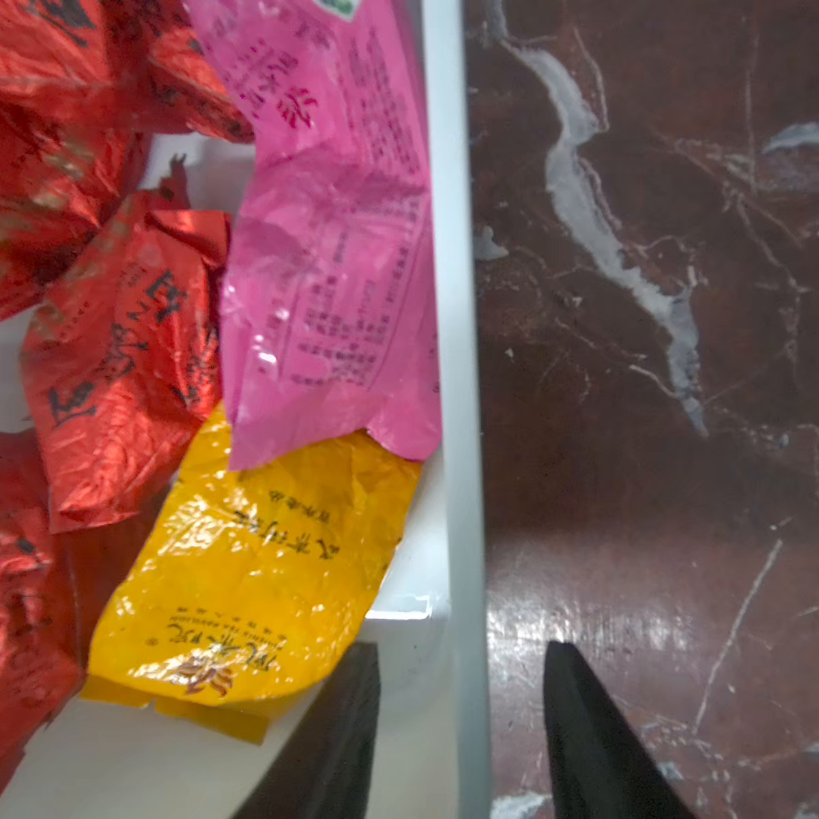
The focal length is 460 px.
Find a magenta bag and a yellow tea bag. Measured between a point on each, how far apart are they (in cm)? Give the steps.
Magenta bag: pixel (326, 308), depth ≈ 8.8 cm
Yellow tea bag: pixel (244, 598), depth ≈ 11.8 cm
Gap in the image plane ≈ 7.0 cm
Depth gap = 11.8 − 8.8 = 3.0 cm
Straight-line distance = √(gap in the image plane² + depth gap²) = √(7.0² + 3.0²) = 7.6 cm
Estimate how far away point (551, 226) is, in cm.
13.3
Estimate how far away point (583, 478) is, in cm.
13.8
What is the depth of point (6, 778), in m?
0.122
